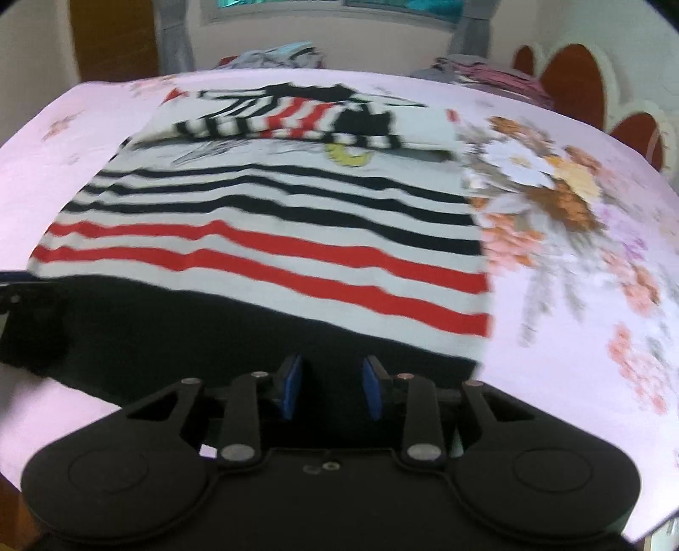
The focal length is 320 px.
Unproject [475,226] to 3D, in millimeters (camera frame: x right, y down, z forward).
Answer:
(126, -57, 256)

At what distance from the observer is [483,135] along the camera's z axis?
41.1 centimetres

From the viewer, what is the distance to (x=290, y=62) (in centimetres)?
124.5

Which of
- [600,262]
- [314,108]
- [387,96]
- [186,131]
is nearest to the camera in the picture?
[600,262]

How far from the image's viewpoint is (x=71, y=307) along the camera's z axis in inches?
6.99

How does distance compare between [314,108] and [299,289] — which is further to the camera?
[314,108]

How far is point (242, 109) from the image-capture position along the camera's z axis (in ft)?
1.254

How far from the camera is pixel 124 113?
1.431ft

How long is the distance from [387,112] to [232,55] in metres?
1.796

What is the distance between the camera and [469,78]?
0.923 metres

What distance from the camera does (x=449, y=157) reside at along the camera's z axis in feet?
1.077

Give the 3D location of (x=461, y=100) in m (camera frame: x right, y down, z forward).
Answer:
(0.262, -0.388, 0.521)

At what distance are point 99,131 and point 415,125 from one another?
531mm

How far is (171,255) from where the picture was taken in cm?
21.4

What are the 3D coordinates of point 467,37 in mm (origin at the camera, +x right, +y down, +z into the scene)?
(804, -1521, 1315)

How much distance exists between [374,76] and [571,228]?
20.58 inches

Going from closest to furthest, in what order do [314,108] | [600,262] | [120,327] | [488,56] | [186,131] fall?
[120,327] → [600,262] → [186,131] → [314,108] → [488,56]

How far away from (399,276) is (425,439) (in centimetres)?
16.3

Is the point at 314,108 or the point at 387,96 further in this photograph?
the point at 387,96

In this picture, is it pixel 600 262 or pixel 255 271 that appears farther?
pixel 600 262

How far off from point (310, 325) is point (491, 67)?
133.6cm

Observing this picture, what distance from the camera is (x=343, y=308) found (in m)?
0.196

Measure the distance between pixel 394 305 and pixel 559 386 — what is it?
0.133m
